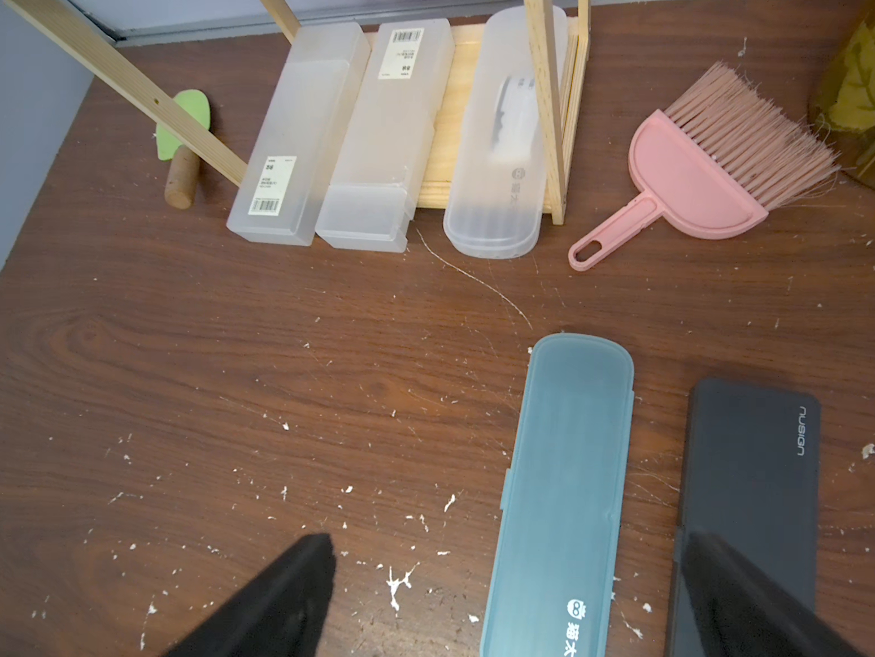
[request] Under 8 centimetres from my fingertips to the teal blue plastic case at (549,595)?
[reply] No.
